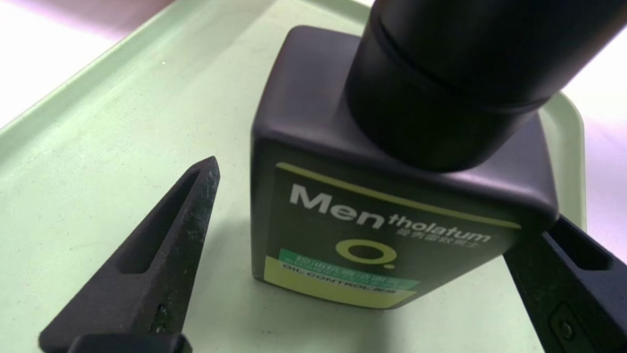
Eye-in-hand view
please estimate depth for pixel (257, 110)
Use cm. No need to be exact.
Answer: ~7 cm
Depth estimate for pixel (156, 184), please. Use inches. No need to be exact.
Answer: ~6 in
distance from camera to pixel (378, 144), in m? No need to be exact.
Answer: ~0.06 m
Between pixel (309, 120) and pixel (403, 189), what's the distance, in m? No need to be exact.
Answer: ~0.02 m
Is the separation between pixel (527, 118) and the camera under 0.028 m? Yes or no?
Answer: no
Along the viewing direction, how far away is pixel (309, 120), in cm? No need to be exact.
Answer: ~6 cm
